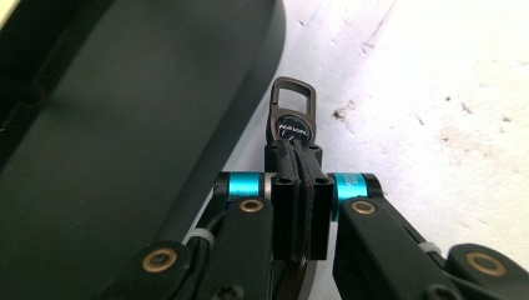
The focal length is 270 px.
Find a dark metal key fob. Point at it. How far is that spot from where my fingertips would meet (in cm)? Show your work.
Where the fingertips would meet: pixel (287, 168), depth ≈ 11.4 cm
Dark metal key fob: pixel (291, 125), depth ≈ 11.3 cm
Forward = object depth − fingertip depth = 11.3 − 11.4 = -0.1 cm
Right of the fingertips ≈ 0.1 cm
Down from the fingertips ≈ -1.8 cm
Straight-line distance = √(forward² + right² + down²) = √((-0.1)² + 0.1² + (-1.8)²) = 1.8 cm
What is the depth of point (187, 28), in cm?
16.9
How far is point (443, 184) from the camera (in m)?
0.125
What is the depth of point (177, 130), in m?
0.156
